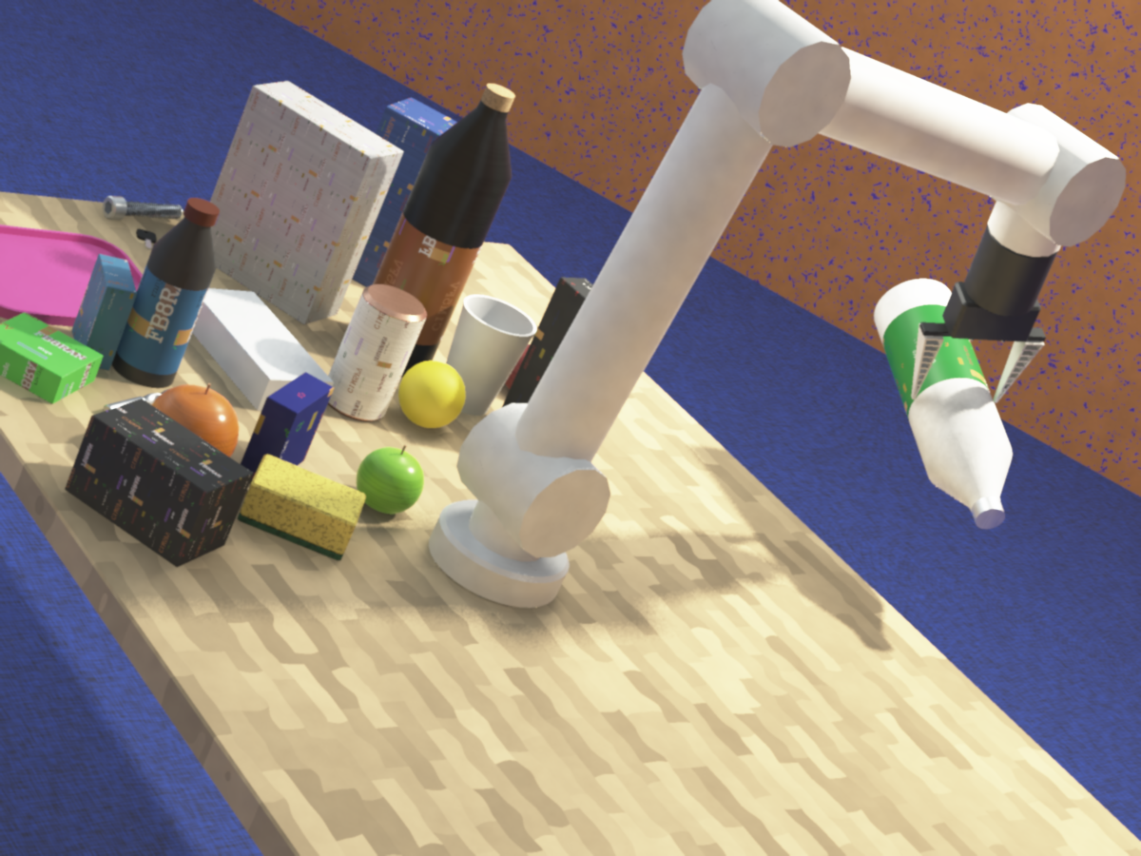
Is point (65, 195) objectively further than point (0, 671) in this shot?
Yes

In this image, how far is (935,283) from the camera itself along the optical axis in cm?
235.8

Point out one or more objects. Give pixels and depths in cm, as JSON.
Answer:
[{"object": "bottle", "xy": [946, 402], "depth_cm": 222.9}]

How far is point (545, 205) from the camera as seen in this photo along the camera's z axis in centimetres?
521.5

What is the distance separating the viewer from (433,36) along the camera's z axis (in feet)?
18.092

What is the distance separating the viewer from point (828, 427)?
471.7 cm

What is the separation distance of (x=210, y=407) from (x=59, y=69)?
3.025m

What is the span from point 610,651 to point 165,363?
48.8cm

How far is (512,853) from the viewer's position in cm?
162.5

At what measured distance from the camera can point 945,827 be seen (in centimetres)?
191.7

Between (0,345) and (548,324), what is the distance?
554 millimetres

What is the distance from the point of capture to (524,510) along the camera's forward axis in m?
1.886

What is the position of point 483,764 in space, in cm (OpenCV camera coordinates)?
(-6.8, 26.3, 171.2)

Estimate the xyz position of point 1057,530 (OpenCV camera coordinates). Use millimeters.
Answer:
(1054, 221, 4741)

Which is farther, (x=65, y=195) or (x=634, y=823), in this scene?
(x=65, y=195)

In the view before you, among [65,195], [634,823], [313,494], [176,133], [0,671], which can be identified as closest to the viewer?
[634,823]

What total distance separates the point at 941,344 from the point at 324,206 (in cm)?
65.5

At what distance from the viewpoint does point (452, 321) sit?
96.19 inches
